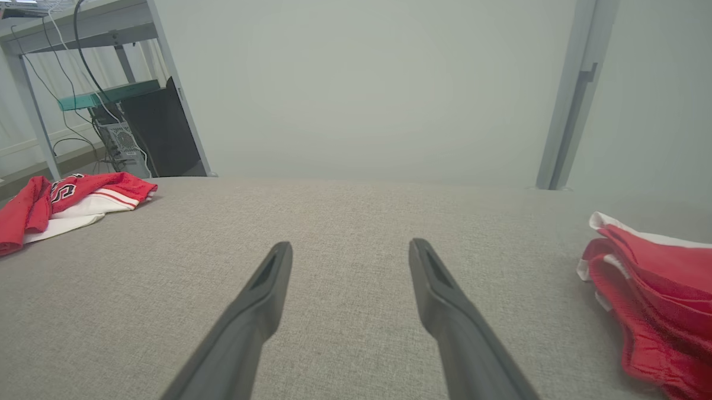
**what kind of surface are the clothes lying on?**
a plain greyish-beige, fabric-like surface

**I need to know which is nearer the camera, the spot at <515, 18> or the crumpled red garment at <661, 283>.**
the crumpled red garment at <661, 283>

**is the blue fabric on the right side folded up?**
it's actually red with white, not blue

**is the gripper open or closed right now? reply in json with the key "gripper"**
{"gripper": "open"}

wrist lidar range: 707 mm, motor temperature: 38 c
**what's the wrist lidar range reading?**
707 mm

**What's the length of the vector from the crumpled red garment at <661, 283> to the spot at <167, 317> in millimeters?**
363 mm

